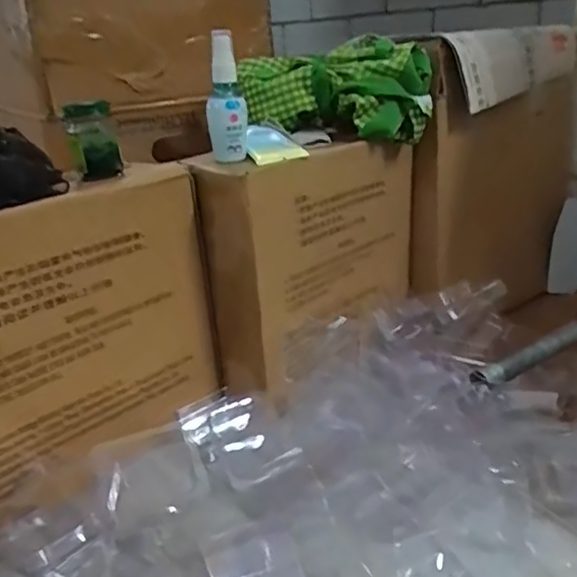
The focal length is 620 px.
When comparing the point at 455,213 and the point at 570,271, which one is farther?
the point at 570,271

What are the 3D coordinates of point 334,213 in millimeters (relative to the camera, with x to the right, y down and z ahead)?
(50, -80, 669)

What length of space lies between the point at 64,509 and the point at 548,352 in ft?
1.659

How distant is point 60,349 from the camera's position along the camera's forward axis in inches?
21.14

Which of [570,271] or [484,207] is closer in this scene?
[484,207]

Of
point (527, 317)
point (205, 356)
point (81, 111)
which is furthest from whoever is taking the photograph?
point (527, 317)

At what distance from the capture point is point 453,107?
29.14 inches

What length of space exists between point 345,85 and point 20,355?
0.432 meters

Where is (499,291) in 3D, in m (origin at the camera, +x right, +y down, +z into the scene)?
(0.243, 0.004, 0.712)

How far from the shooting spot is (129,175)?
58.6 cm

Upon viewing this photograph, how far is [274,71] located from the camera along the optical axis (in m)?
0.741

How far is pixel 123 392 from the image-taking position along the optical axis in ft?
1.961

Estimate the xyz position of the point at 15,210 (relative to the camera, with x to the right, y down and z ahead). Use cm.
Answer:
(-21.1, -6.0, 48.3)

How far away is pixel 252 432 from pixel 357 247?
0.794 ft

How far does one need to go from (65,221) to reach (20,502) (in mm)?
236

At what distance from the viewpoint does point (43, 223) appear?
501 millimetres

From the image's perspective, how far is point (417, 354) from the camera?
672 millimetres

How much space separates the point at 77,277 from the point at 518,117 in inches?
23.59

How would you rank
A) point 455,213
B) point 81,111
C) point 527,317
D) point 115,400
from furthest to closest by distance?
point 527,317, point 455,213, point 115,400, point 81,111

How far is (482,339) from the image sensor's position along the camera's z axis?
0.670 m

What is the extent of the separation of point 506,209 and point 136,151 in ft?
1.639

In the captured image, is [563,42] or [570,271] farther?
[570,271]

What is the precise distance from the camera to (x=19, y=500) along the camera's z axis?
510mm
